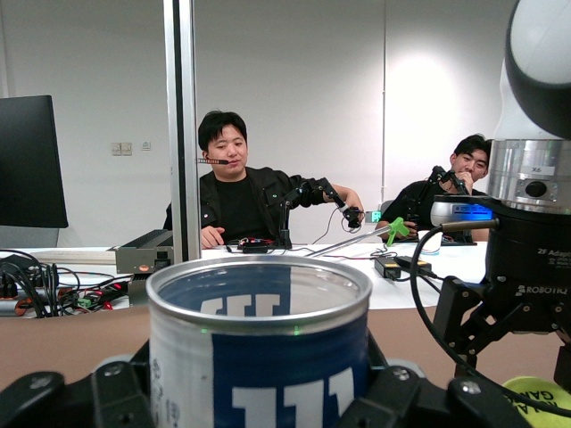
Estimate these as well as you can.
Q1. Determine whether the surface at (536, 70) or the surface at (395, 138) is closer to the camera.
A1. the surface at (536, 70)

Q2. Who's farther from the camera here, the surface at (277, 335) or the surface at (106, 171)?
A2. the surface at (106, 171)

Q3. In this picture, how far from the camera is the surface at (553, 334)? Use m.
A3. 0.533 m

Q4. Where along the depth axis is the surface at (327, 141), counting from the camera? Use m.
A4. 3.472 m

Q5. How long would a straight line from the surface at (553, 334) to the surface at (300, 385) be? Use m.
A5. 0.615 m

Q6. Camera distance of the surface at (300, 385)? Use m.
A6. 0.094 m

